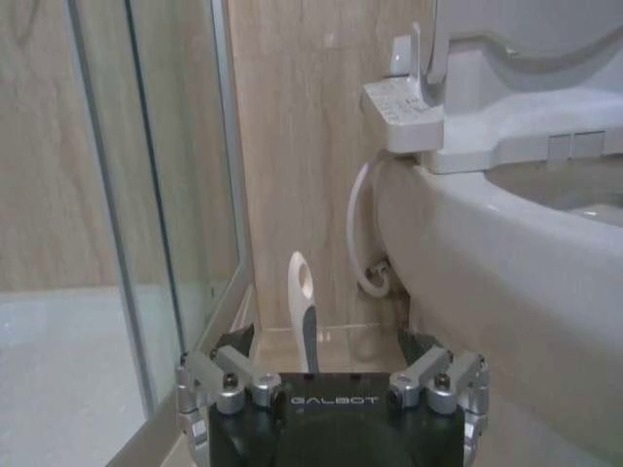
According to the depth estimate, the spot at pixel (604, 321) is 26.0 cm from the camera.
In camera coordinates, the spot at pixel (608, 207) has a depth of 50.4 cm.
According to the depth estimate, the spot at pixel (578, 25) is 45.5 cm from the camera.
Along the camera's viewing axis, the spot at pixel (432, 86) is 51.0 cm out.
